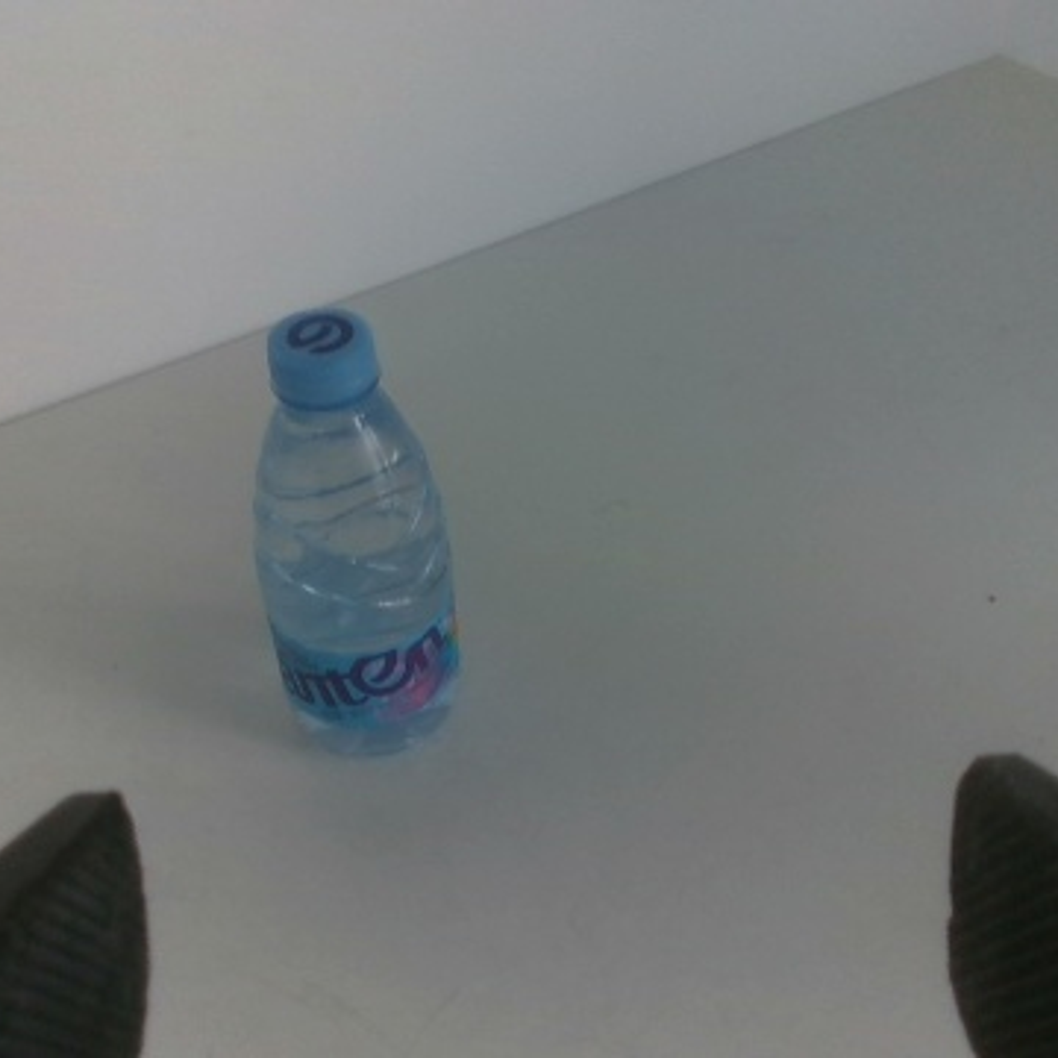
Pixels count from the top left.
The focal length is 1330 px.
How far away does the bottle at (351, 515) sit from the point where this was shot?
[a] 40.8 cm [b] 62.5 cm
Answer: a
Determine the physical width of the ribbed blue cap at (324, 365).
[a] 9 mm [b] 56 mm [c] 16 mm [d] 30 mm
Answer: d
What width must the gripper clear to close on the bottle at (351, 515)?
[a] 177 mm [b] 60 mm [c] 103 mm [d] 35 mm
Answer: b
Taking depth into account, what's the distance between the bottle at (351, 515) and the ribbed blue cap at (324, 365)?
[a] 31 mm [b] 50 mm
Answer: b
